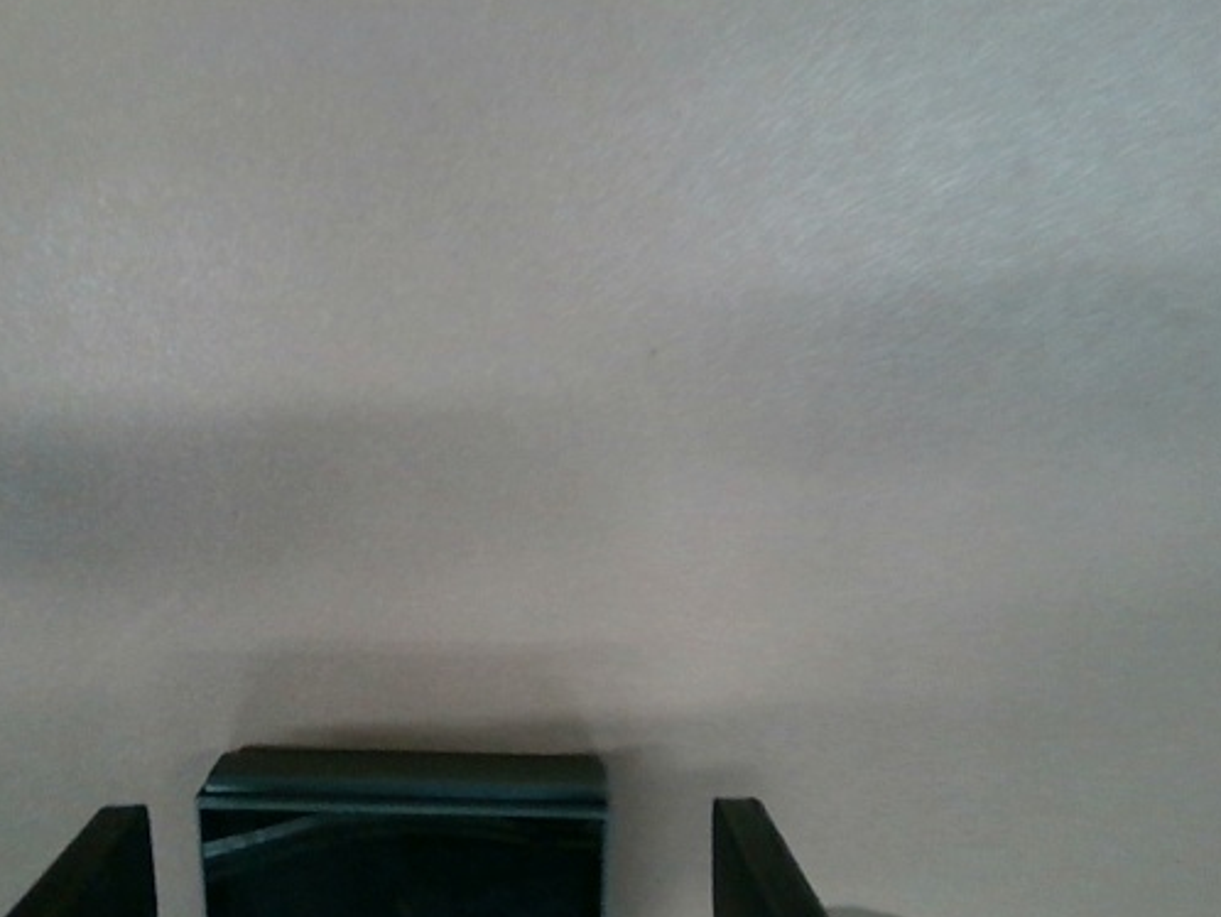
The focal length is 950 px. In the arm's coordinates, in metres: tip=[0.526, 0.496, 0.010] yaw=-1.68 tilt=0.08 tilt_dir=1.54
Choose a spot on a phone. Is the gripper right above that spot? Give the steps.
Phone: pixel (405, 898)
Spot straight below the gripper: (433, 819)
Gap right in the picture ≈ -0.005 m
Gap up in the picture ≈ -0.013 m
Picture right, in the arm's axes = (cos(yaw), sin(yaw)) = (cos(-1.68), sin(-1.68)) = (-0.109, -0.994)
Picture up, in the arm's axes = (-sin(yaw), cos(yaw)) = (0.994, -0.109)
Move = gap right * picture right + gap up * picture up = -0.005 * (-0.109, -0.994) + (-0.013) * (0.994, -0.109) = (-0.012, 0.006) m
Target = tip + move = (0.526, 0.496) + (-0.012, 0.006) = (0.514, 0.502) m
Distance to move = sqrt((-0.012)^2 + 0.006^2) = 0.013 m
Lined up (within 0.02 m)? 0.013 < 0.02, so yes
